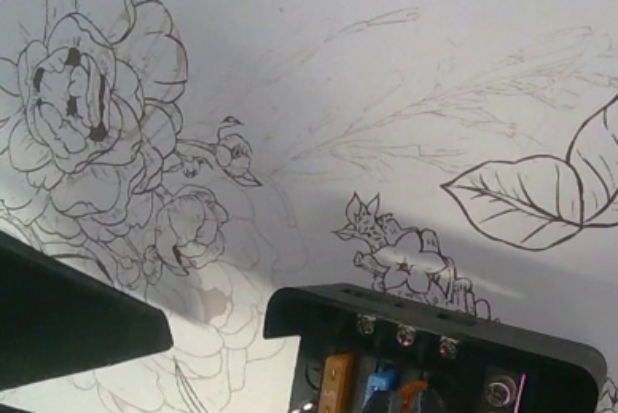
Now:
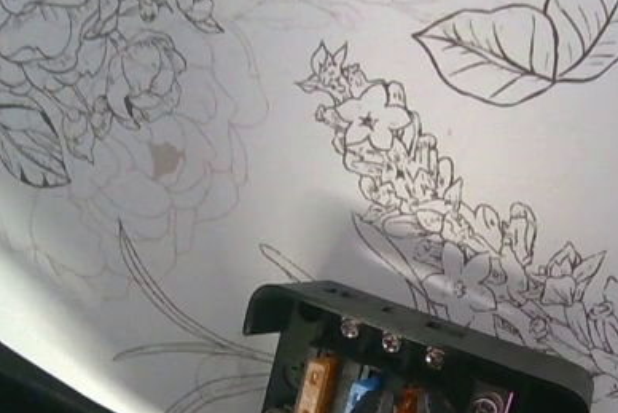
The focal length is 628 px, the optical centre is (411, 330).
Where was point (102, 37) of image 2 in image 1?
[149, 192]
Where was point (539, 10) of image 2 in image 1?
[562, 160]
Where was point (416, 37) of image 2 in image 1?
[445, 187]
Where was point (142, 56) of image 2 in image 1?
[187, 209]
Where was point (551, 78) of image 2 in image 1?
[579, 224]
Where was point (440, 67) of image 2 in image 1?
[470, 215]
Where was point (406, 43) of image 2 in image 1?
[436, 193]
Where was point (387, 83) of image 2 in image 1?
[421, 231]
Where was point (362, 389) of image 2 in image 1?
moved
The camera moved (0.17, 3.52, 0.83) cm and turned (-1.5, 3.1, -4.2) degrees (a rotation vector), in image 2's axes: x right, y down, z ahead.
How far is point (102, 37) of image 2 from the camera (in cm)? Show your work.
Same point in image 1: (149, 192)
Lens distortion: small
With the camera's turn undone = (149, 192) rotated by (1.5, -3.1, 4.2) degrees = (118, 150)
Disparity in y = 150 - 37 = 113 px
Pixels from centre = 150 - 330 = -180 px
Depth = (focal length * move down - pixels from centre * move ahead) / disparity = (628 * 3.52 - (-180) * 0.83) / 113 = (2210.56 - (-149.4)) / 113 = 2359.96 / 113 = 20.9 cm
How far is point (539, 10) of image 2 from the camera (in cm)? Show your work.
Same point in image 1: (562, 160)
Lens distortion: small
With the camera's turn undone = (562, 160) rotated by (1.5, -3.1, 4.2) degrees = (540, 155)
Disparity in y = 155 - 10 = 145 px
Pixels from centre = 155 - 330 = -175 px
Depth = (focal length * move down - pixels from centre * move ahead) / disparity = (628 * 3.52 - (-175) * 0.83) / 145 = (2210.56 - (-145.25)) / 145 = 2355.81 / 145 = 16.2 cm
